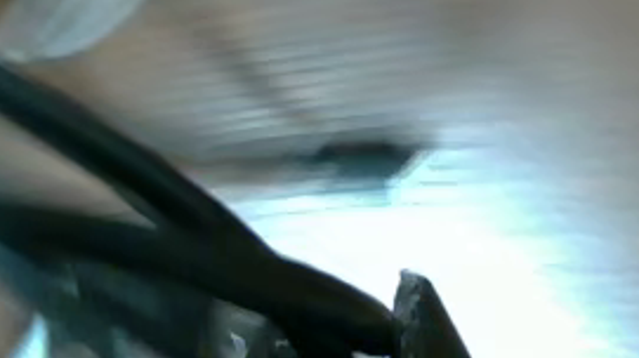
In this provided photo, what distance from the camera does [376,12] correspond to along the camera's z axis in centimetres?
20.0

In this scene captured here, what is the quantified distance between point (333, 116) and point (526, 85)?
5.3 centimetres

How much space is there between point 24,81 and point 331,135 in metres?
0.10

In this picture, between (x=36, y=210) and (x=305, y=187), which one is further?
(x=36, y=210)

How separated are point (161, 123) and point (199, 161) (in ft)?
0.05

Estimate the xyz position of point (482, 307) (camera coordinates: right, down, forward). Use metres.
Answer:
(0.046, 0.035, 0.220)

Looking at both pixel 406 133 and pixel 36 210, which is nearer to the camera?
pixel 406 133

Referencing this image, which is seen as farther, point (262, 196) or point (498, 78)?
point (262, 196)

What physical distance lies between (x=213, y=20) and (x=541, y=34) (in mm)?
89

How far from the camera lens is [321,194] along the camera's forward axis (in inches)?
8.70

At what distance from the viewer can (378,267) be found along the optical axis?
0.734 ft

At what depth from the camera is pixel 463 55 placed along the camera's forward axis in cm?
19.8

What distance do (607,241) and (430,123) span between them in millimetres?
56

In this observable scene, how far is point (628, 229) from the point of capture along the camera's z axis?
0.662 feet

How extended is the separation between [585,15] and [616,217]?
54mm

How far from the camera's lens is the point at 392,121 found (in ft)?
0.68

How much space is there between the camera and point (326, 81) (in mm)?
209

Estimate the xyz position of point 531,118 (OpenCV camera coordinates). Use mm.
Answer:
(56, -16, 199)

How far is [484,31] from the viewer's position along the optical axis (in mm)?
194

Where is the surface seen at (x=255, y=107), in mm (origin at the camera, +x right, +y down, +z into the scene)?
(-18, -21, 217)

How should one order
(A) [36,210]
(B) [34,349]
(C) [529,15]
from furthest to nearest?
(B) [34,349] > (A) [36,210] > (C) [529,15]

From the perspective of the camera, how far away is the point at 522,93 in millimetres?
197

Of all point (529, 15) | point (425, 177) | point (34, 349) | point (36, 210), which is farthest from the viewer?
point (34, 349)
